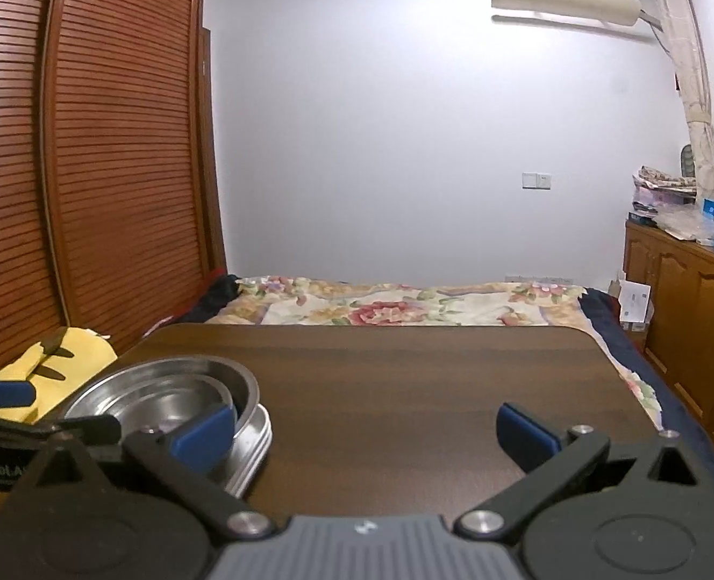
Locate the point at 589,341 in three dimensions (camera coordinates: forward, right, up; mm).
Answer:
(471, 315, -66)

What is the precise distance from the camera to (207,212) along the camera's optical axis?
58.28 inches

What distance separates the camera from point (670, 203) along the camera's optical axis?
1602 millimetres

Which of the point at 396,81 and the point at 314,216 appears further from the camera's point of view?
the point at 314,216

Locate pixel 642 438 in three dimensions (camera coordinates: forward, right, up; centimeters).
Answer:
(27.2, 25.8, -13.1)

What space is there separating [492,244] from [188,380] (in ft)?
6.97

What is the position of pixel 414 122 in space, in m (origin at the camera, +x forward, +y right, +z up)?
(2.097, 0.317, 0.952)

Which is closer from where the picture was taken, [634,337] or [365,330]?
[365,330]

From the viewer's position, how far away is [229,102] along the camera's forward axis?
2271 mm

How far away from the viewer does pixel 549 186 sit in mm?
2033

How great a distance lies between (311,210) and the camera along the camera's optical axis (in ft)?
7.78

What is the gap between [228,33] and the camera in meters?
2.13

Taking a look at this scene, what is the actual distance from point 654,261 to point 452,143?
127.7 cm

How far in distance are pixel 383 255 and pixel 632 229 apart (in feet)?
4.97

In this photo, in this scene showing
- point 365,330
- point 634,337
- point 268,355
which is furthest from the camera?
point 634,337

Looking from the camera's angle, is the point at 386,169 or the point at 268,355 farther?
the point at 386,169

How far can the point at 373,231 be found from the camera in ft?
7.65

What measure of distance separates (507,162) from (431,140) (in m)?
0.45

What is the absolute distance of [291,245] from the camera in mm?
2461

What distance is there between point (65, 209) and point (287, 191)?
162.3cm

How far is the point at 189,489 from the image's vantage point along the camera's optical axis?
0.199ft

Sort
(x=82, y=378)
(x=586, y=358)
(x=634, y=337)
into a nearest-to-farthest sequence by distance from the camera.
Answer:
(x=586, y=358), (x=82, y=378), (x=634, y=337)

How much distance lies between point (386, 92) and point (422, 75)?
0.761 feet
